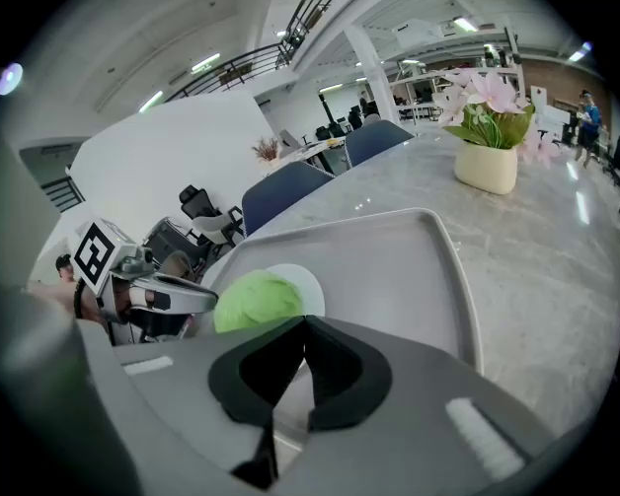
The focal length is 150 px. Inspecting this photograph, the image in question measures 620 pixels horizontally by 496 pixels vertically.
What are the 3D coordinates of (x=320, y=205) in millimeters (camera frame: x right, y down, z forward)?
(26, -106, 363)

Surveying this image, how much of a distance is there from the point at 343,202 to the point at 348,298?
0.23 m

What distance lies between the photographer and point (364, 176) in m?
0.37

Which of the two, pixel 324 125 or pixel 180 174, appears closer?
pixel 180 174

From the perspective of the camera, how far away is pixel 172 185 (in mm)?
1917

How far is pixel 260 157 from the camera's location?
108.8cm

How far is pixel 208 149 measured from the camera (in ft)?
6.33

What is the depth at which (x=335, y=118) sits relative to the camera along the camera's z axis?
4.00 meters

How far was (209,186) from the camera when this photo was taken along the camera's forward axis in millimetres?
2205

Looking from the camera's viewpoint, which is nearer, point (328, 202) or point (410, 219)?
point (410, 219)

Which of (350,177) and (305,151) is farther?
(305,151)

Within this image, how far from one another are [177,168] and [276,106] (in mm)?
3324

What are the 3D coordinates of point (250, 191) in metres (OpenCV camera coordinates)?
(-0.223, -0.211, 0.516)

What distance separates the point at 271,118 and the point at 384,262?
5.04 meters

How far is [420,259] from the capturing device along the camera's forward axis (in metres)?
0.14

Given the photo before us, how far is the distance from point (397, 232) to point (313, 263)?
125 mm

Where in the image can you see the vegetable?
[256, 297]

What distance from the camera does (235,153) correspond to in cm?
213.8
